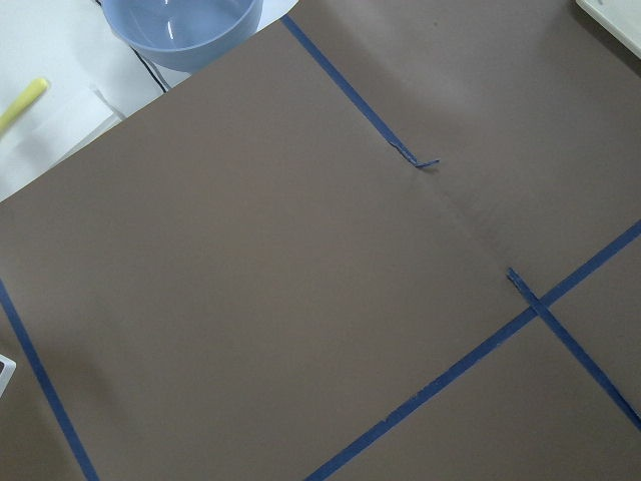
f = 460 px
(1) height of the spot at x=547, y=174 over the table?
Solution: Around 0mm.
